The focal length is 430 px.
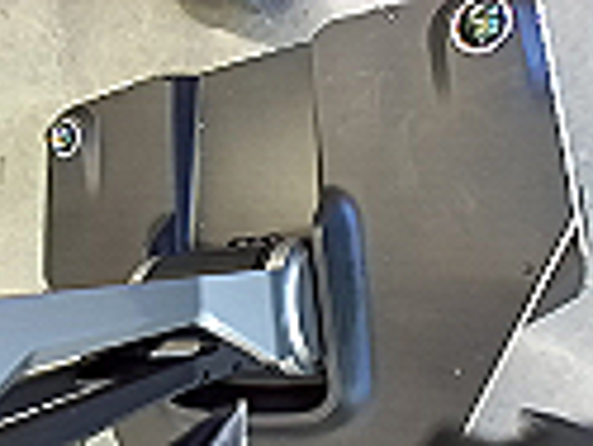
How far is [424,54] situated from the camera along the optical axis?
16.34 inches

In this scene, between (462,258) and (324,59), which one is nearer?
(462,258)

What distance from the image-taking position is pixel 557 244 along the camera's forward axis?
351 millimetres

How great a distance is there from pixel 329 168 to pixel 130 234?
0.909ft

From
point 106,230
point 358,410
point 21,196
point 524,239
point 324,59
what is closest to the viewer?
point 524,239

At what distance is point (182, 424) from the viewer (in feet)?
1.49

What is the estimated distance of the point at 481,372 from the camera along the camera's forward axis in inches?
14.29

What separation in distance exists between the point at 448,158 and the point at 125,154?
1.339 feet

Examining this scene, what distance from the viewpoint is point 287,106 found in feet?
1.74

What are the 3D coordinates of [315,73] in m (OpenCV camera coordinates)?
(0.021, -0.162, 0.464)

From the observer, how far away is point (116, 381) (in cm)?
26.7

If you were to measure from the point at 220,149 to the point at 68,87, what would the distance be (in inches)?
24.05

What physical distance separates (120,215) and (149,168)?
7.3cm

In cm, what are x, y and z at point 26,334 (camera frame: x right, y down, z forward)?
(-11.9, 5.0, 19.9)

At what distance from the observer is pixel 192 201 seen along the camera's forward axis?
55.2 centimetres

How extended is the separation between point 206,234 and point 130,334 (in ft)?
0.98

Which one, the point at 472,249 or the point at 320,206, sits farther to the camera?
the point at 320,206

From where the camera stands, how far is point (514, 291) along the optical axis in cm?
36.0

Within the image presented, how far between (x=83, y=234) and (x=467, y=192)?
19.34 inches

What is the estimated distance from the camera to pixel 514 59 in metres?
0.38

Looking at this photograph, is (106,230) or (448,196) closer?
(448,196)

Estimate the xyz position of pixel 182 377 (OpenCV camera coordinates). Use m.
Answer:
(-0.076, 0.104, 0.295)

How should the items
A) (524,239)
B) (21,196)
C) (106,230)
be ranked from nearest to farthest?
1. (524,239)
2. (106,230)
3. (21,196)
